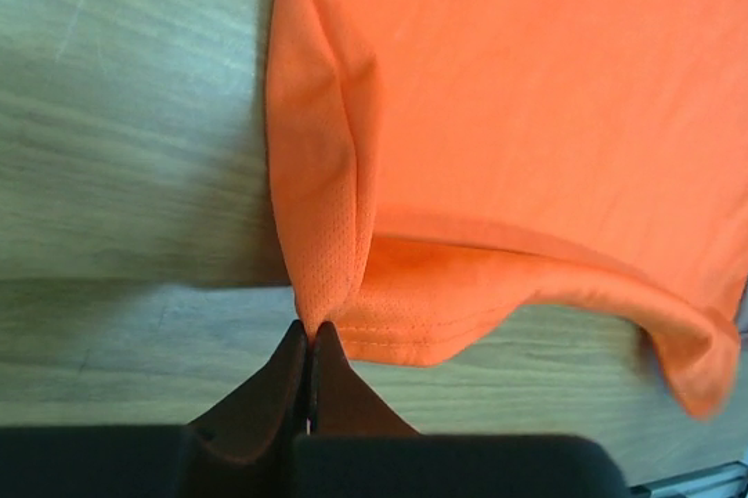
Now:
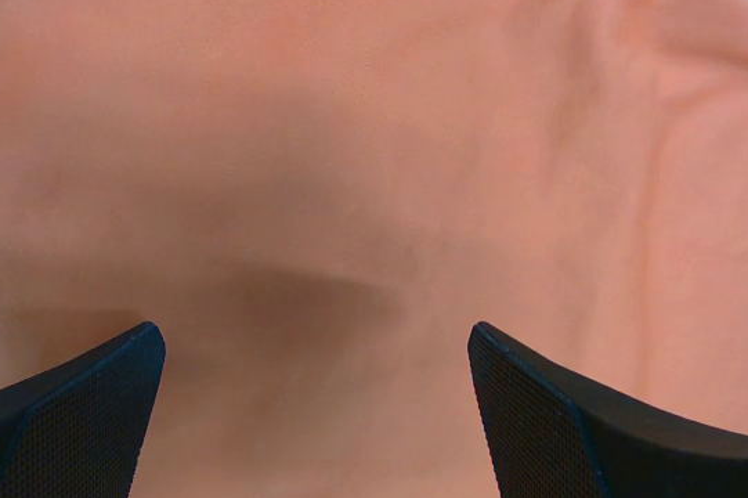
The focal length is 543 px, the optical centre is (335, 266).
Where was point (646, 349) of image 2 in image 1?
out of view
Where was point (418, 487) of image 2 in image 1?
out of view
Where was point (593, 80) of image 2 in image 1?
out of view
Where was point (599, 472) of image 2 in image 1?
on the gripper
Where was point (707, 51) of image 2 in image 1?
out of view
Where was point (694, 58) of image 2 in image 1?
out of view
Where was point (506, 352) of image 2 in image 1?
on the gripper
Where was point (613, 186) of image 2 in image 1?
out of view
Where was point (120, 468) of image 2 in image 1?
on the gripper
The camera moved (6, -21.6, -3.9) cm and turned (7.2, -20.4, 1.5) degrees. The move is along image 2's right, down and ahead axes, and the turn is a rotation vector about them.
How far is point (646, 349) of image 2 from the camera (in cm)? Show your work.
Same point in image 1: out of view, so can't triangulate
Depth ≈ 21.1 cm
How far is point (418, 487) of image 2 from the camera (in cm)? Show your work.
Same point in image 1: out of view, so can't triangulate
Depth ≈ 19.6 cm
